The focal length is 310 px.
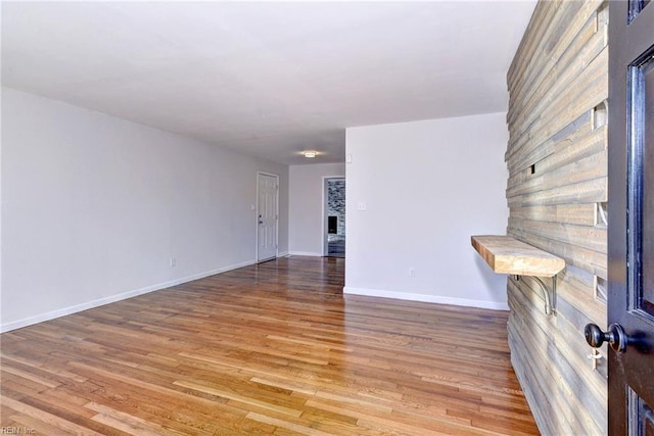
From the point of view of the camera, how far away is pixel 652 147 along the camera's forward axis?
0.61 meters

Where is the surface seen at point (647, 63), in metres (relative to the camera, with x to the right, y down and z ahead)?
(0.65, -0.31, 0.63)

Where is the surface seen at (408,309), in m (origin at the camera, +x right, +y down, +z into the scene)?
(0.95, 1.08, 3.65)

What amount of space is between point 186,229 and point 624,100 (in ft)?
17.1

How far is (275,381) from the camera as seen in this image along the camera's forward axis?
6.99 ft

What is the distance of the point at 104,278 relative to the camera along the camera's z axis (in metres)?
3.82

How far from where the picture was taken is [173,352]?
8.39 ft

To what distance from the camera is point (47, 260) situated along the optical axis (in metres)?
3.25

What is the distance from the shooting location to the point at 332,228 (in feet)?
34.6

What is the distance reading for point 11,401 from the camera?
1.91 meters

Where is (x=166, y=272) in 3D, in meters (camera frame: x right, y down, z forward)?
(-2.41, 0.81, 4.66)

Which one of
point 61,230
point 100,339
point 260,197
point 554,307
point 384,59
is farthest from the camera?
point 260,197

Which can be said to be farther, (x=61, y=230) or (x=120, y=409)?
(x=61, y=230)

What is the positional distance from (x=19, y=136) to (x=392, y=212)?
161 inches

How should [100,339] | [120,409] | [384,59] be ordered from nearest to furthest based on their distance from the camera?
[120,409] < [384,59] < [100,339]

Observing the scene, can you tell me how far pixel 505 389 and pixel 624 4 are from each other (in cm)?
215

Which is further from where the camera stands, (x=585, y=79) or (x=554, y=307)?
(x=554, y=307)

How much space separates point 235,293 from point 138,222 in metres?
1.63

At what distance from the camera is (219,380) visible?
2145mm

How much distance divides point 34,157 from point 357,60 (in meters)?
3.32

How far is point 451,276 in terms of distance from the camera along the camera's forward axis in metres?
3.87

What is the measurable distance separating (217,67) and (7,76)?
6.17 ft

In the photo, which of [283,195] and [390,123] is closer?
[390,123]
